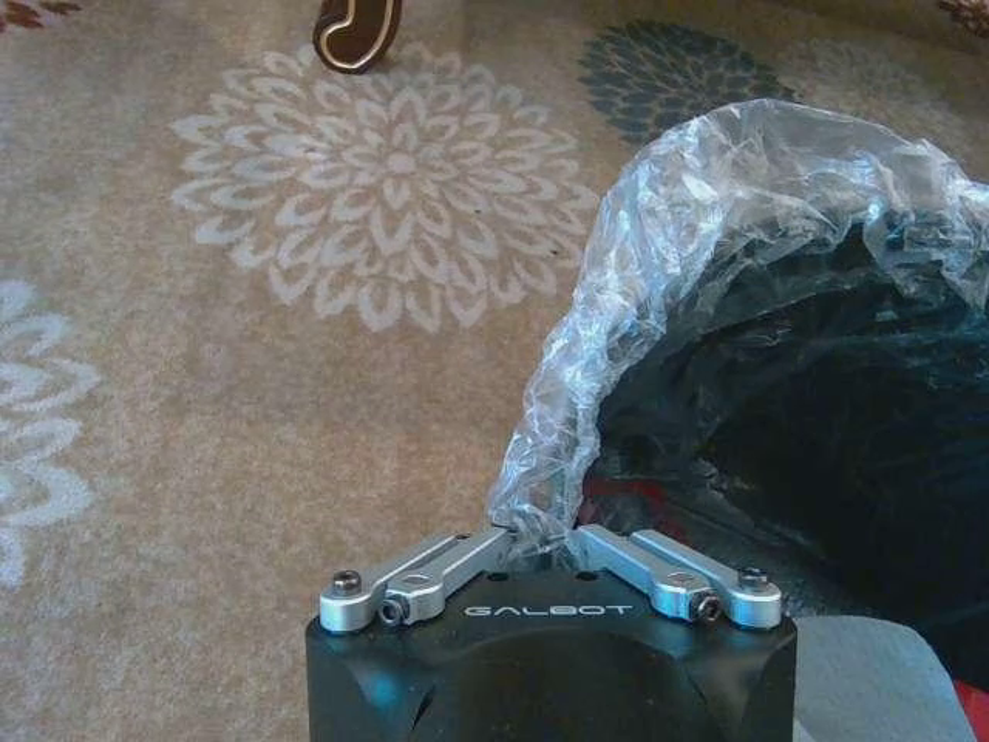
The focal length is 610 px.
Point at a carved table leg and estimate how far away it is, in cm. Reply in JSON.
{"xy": [356, 30], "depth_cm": 68.5}
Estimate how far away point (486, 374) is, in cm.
56.3
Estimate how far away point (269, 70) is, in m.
0.699
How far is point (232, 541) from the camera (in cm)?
44.2
